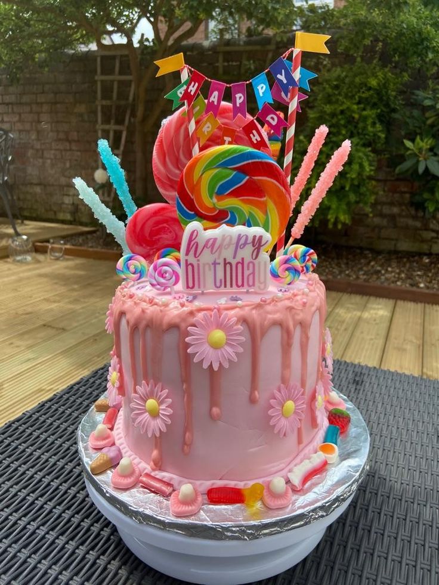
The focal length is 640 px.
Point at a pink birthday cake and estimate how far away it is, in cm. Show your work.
Pixel: (218, 318)
Edges: (214, 500), (218, 85)
Span in the image = √((218 − 214)² + (500 − 85)²) = 415 px
Actual span ≈ 39.3 cm
Depth = focal length × actual span ÷ span in the image = 640 × 39.3 ÷ 415 = 60.6 cm
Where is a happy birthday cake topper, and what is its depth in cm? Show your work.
Pixel: (225, 258)
Edges: (182, 258), (269, 259)
Span in the image = √((269 − 182)² + (259 − 258)²) = 87 px
Actual span ≈ 7.9 cm
Depth = focal length × actual span ÷ span in the image = 640 × 7.9 ÷ 87 = 58.1 cm
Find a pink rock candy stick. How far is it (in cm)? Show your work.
Pixel: (320, 190)
Edges: (286, 246), (348, 140)
Span in the image = √((348 − 286)² + (246 − 140)²) = 123 px
Actual span ≈ 12.8 cm
Depth = focal length × actual span ÷ span in the image = 640 × 12.8 ÷ 123 = 66.6 cm
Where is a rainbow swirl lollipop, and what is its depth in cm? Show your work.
Pixel: (234, 190)
Edges: (179, 182), (290, 200)
Span in the image = √((290 − 179)² + (200 − 182)²) = 112 px
Actual span ≈ 10.5 cm
Depth = focal length × actual span ÷ span in the image = 640 × 10.5 ÷ 112 = 60.0 cm
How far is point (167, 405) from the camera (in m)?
0.59
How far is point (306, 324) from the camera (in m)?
0.61
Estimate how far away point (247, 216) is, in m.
0.61
